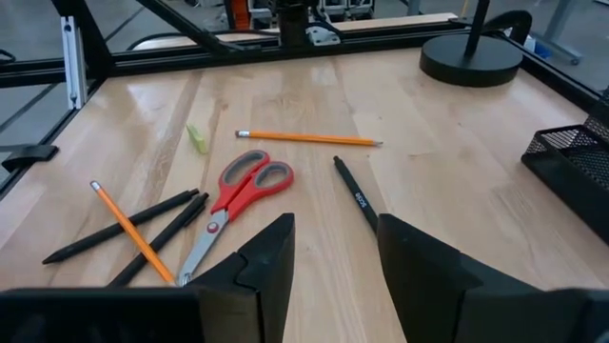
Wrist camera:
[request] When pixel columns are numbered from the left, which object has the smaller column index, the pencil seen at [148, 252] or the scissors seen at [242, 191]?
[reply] The pencil.
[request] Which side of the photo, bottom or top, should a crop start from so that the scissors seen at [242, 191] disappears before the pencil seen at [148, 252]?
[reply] Top.
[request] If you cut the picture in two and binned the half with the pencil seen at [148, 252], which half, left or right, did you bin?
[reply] Left.
